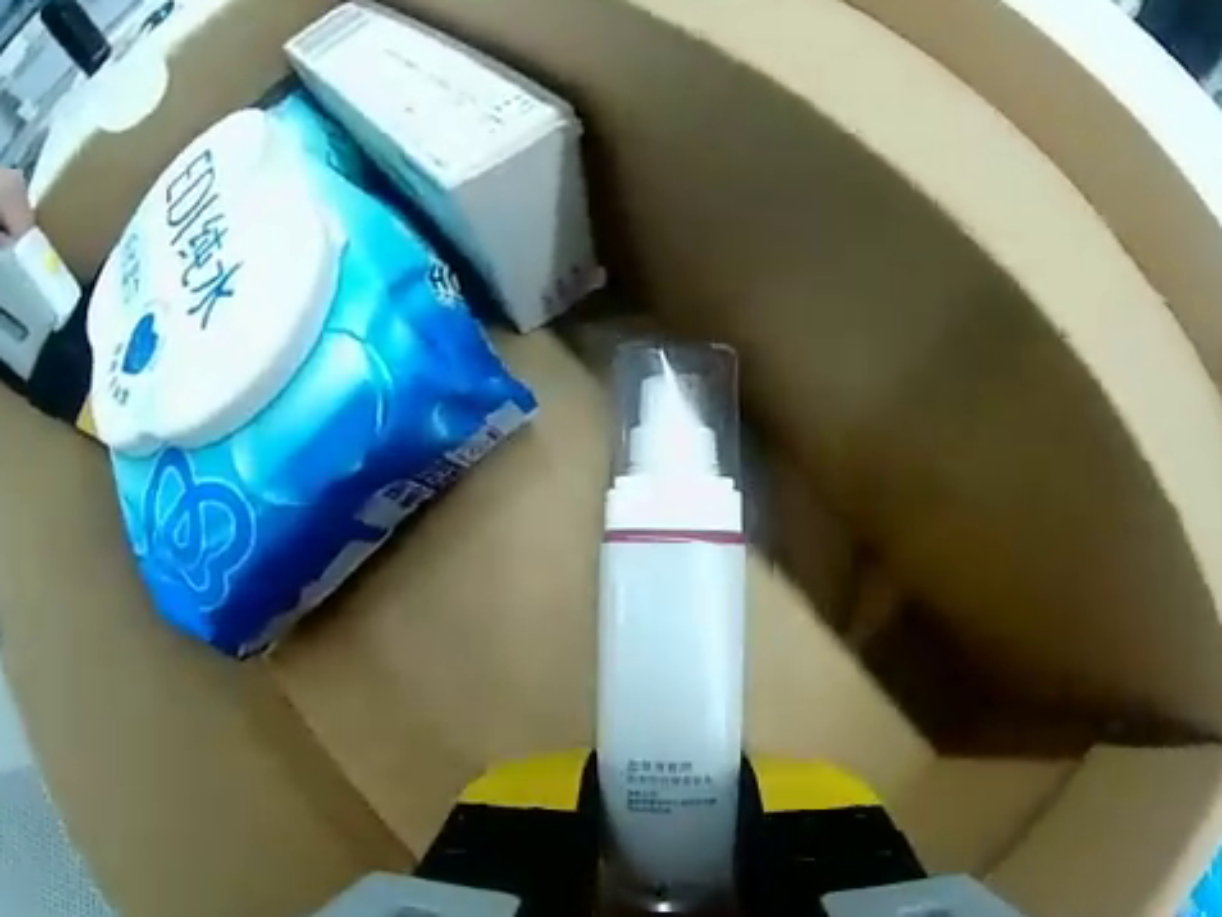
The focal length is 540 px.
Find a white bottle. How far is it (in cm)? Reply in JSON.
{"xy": [675, 546], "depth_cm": 10.2}
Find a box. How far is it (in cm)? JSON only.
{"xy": [482, 144], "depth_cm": 7.2}
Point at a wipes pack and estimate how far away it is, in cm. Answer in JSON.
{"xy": [298, 380], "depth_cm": 7.7}
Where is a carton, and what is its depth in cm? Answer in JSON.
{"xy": [1028, 618], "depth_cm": 8.0}
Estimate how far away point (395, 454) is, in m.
0.091
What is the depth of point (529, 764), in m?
0.094
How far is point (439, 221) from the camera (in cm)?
9.7
